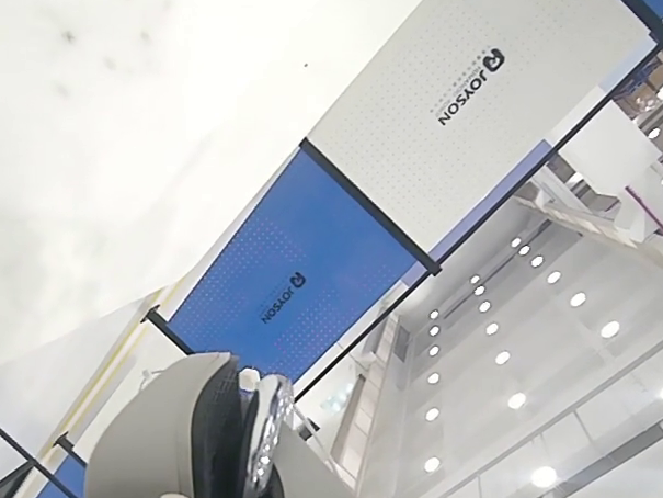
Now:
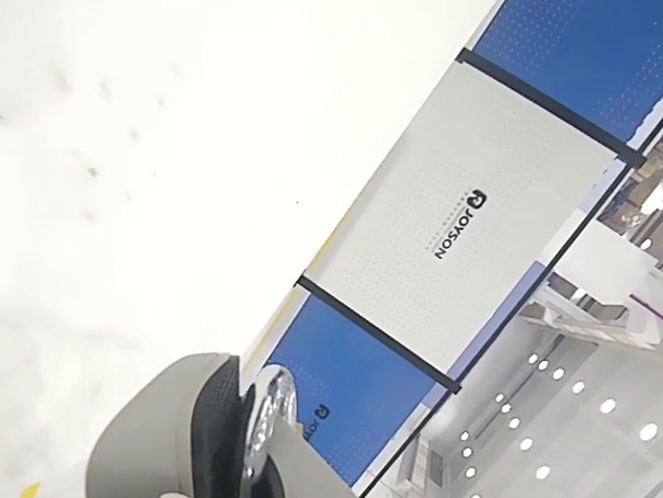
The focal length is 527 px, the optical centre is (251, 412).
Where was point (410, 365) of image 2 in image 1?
[393, 240]
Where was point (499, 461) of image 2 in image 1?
[463, 342]
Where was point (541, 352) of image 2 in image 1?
[525, 236]
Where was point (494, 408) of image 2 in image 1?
[468, 289]
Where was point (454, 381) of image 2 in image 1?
[435, 262]
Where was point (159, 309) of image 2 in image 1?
[140, 190]
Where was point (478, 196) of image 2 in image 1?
[495, 57]
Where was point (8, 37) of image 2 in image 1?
out of view
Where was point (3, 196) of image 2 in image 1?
out of view
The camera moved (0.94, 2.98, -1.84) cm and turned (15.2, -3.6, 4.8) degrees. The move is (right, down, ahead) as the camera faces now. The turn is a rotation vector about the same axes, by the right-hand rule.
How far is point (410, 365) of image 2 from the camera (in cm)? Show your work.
In image 1: (393, 240)
Lens distortion: small
Without the rotation = (393, 240) rotated by (-15.2, 3.6, -4.8) degrees = (412, 372)
Parallax in y = 372 - 365 = 7 px, too small to triangulate
Estimated depth ≈ 309.4 cm
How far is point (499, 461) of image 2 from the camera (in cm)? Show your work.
In image 1: (463, 342)
Lens distortion: small
Without the rotation = (463, 342) rotated by (-15.2, 3.6, -4.8) degrees = (501, 463)
Parallax in x = 501 - 499 = 2 px, too small to triangulate
Estimated depth ≈ 1124.1 cm
